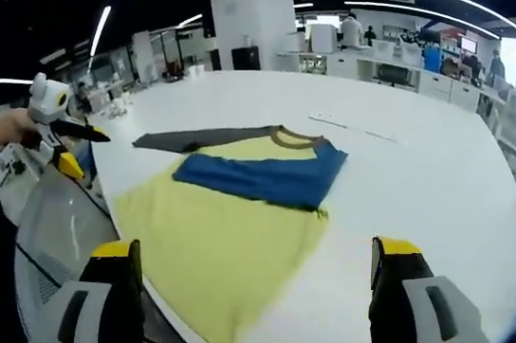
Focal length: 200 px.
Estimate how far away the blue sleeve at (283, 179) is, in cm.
37.7
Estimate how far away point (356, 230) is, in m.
0.246
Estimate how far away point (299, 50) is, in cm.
243.4
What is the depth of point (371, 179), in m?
0.327
